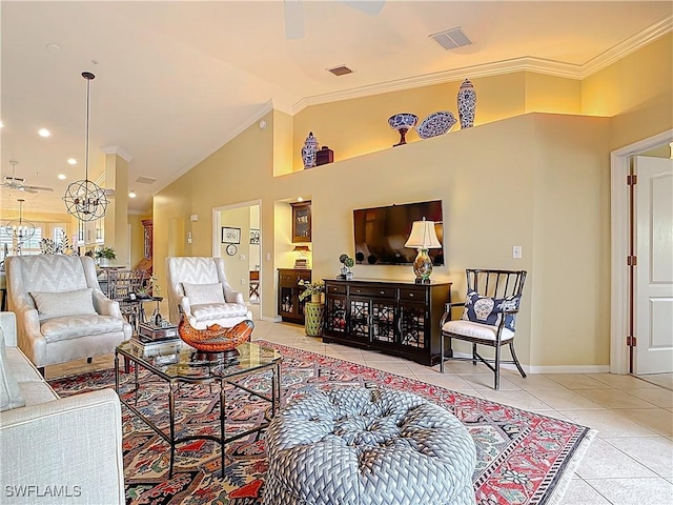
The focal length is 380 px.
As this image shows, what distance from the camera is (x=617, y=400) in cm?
284

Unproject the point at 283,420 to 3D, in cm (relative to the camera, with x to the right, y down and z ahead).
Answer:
(-21, 67, 151)

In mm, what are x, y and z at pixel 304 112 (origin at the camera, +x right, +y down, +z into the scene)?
(-536, -2347, 6301)

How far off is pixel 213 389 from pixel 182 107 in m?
4.86

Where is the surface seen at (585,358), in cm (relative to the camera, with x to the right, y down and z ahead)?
(234, 100, 355)

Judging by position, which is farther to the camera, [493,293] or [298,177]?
[298,177]

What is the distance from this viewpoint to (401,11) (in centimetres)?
340

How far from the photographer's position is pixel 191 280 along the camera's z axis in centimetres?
459

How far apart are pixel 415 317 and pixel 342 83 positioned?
340cm

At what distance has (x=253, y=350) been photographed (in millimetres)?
2434

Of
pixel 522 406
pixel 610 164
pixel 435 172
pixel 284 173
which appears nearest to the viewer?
pixel 522 406

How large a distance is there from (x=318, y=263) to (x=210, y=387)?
9.43 feet

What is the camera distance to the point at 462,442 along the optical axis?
137cm

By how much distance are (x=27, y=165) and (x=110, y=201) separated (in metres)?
2.55

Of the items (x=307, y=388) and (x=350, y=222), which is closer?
(x=307, y=388)

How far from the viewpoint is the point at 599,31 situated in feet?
10.9

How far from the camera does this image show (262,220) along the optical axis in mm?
6441

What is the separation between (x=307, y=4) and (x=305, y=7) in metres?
0.06

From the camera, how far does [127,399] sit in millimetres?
2783

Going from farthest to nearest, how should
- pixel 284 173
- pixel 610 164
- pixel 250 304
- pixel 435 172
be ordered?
pixel 250 304 → pixel 284 173 → pixel 435 172 → pixel 610 164

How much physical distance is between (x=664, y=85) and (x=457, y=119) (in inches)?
73.4

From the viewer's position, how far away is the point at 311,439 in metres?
1.38

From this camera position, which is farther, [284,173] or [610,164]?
[284,173]
